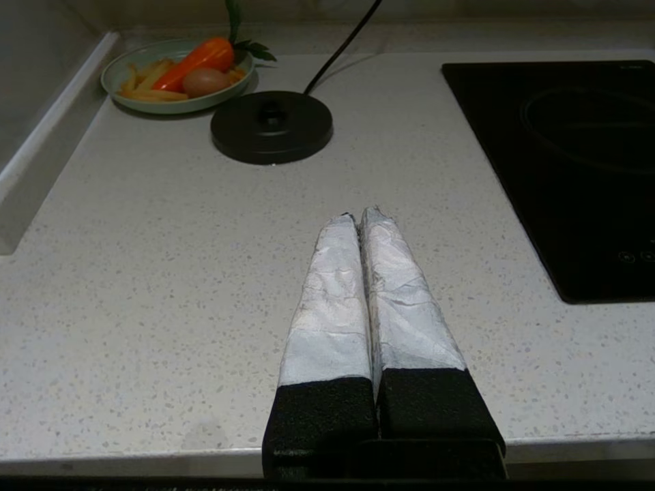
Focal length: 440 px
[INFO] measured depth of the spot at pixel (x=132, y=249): 375mm
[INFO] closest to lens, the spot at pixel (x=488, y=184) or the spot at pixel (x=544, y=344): The spot at pixel (x=544, y=344)
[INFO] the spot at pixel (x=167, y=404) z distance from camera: 283mm
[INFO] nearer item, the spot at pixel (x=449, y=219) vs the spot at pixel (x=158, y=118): The spot at pixel (x=449, y=219)
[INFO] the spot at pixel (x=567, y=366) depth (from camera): 304mm
